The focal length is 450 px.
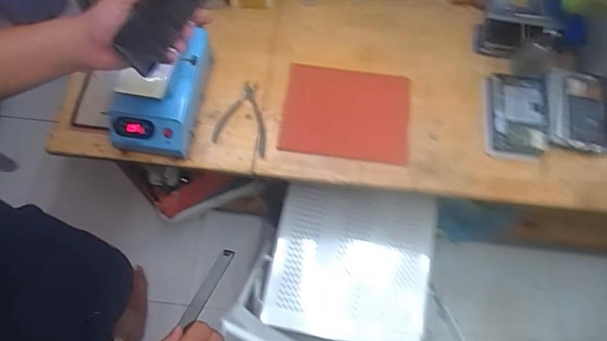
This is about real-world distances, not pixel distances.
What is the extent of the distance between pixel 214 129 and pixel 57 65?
0.373 meters

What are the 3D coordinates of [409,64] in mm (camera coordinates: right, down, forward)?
(224, -224, 948)

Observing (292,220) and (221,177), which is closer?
(221,177)

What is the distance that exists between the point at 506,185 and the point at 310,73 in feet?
1.455

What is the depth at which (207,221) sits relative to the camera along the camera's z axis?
153.1cm

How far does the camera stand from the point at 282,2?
99.7 centimetres

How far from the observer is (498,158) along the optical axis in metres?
0.861

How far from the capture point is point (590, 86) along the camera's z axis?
2.949 feet

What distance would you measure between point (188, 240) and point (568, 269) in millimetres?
1264

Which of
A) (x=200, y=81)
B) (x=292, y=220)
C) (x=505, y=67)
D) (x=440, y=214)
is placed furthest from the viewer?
(x=292, y=220)

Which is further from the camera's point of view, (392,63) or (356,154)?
(392,63)

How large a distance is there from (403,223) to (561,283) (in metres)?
0.566

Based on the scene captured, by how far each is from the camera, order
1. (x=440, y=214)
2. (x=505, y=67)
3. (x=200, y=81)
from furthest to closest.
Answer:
(x=440, y=214), (x=505, y=67), (x=200, y=81)

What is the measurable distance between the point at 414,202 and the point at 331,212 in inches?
10.31

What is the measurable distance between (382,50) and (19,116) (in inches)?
50.15

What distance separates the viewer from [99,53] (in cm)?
51.2

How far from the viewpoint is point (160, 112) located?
30.40 inches

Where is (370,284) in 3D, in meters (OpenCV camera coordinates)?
(0.180, 0.306, 1.204)

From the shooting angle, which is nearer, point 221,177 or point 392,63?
point 392,63

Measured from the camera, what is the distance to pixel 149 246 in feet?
4.895

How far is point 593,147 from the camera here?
861 millimetres

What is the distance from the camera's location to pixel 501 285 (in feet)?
4.690

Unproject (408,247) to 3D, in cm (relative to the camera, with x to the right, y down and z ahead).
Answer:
(32.7, 24.1, 140.0)
